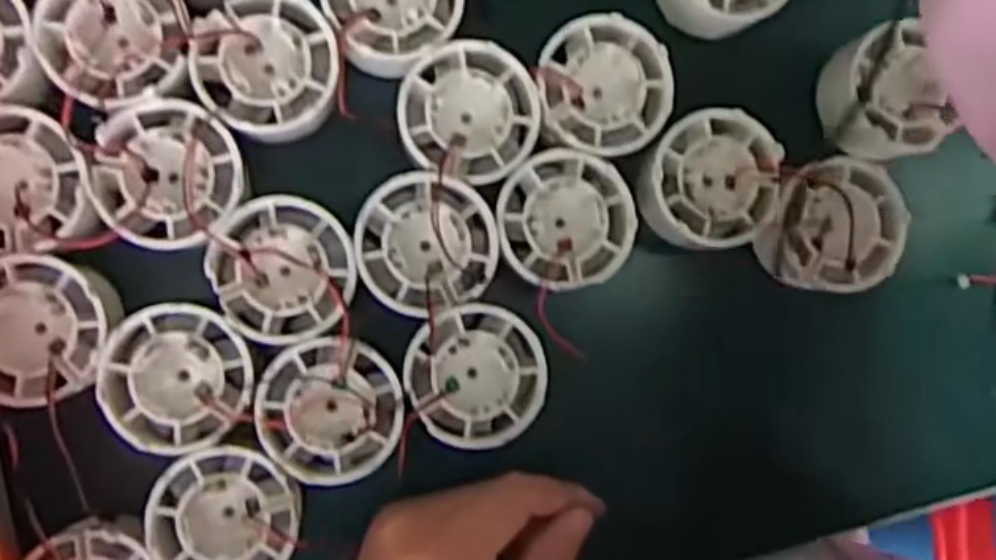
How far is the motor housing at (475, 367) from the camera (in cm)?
35.1
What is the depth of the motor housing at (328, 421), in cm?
34.0
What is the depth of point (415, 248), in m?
0.337
